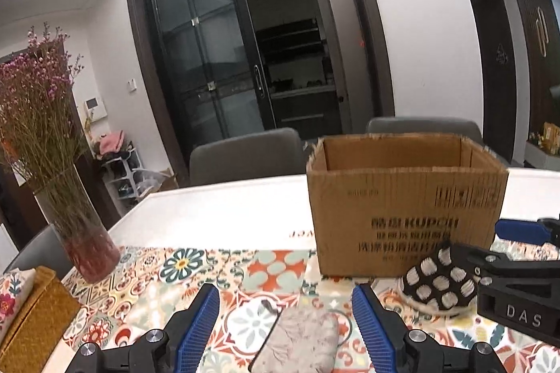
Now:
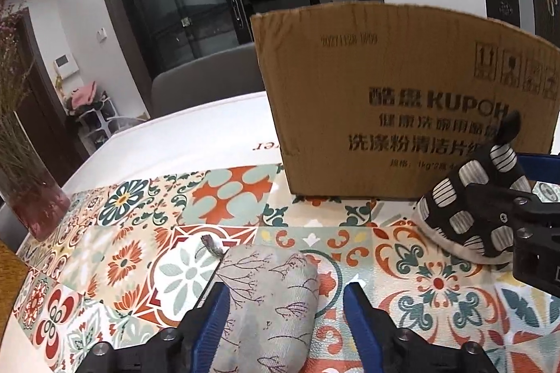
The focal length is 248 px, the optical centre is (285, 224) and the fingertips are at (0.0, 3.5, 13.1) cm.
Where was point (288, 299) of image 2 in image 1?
[324, 335]
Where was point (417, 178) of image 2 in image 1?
[399, 265]
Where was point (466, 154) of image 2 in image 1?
[429, 250]
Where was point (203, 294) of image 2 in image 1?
[268, 336]
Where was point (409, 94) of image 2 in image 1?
[394, 221]
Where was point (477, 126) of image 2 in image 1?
[436, 233]
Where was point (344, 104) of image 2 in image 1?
[357, 227]
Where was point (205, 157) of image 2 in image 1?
[251, 237]
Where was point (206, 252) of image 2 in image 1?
[265, 310]
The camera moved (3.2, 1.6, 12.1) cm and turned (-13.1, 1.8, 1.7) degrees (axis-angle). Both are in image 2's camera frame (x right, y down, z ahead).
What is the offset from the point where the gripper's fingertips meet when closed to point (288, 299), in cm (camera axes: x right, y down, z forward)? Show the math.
Match in image 1: (324, 335)
Lens distortion: too large to triangulate
Estimated depth ≈ 12.6 cm
Right of the camera ≈ 0.1 cm
Down from the camera ≈ 4.0 cm
From the fingertips = (right, down, depth) - fingertips = (0.1, 4.0, 12.6) - (0.0, 3.5, 13.1) = (0.1, 0.5, -0.5) cm
Would the fingertips close on that exact spot? yes
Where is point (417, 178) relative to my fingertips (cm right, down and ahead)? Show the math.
Match in image 1: (399, 265)
Lens distortion: noticeable, but triangulation still works here
Corrected for the turn = (399, 265) rotated by (13.1, -1.8, -1.7) degrees = (389, 205)
Shift in x = 389 - 417 = -28 px
Pixels from centre = 389 - 285 = 104 px
Depth = (focal length × move right - pixels from centre × move ahead) / shift = (248 × 3.2 - 104 × 12.1) / (-28) = (793.6 - 1258.4) / (-28) = -464.8 / (-28) = 16.6 cm
Right of the camera ≈ 10.0 cm
Down from the camera ≈ -3.5 cm
From the fingertips = (right, down, depth) - fingertips = (10.0, -3.5, 16.6) - (0.0, 3.5, 13.1) = (10.0, -7.0, 3.5) cm
Would the fingertips close on that exact spot? no
